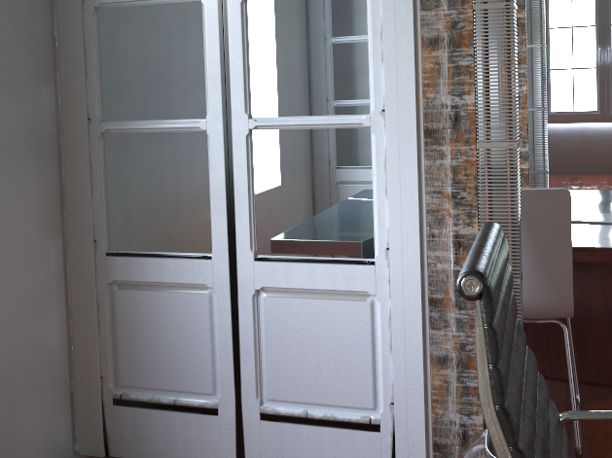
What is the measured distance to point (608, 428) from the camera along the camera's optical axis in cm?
329

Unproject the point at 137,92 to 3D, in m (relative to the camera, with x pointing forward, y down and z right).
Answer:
(2.87, -0.46, -0.57)

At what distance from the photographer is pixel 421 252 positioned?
105 inches

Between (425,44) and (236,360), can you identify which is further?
(236,360)

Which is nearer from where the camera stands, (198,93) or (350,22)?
(350,22)

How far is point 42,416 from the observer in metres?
2.95

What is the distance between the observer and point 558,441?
145cm

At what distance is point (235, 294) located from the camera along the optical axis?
9.41 feet

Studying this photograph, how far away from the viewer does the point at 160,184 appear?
2.90 m

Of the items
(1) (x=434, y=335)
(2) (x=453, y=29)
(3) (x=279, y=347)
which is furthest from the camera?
(3) (x=279, y=347)

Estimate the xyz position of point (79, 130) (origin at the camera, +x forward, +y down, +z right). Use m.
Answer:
(2.93, -0.34, -0.78)

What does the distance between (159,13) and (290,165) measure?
2.23 feet

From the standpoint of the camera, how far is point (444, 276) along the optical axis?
2.63 m

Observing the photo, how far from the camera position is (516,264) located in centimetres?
254

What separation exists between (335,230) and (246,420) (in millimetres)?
712

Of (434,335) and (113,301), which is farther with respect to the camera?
(113,301)

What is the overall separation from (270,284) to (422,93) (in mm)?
787

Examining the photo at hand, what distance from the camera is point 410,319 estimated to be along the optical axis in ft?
8.85

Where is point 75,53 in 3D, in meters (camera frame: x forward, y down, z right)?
(2.89, -0.60, -0.79)

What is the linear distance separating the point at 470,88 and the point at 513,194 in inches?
13.1

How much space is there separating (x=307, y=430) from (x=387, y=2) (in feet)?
4.54

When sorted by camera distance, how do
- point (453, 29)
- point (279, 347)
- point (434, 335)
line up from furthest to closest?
1. point (279, 347)
2. point (434, 335)
3. point (453, 29)

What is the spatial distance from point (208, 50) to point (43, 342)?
1.14 m
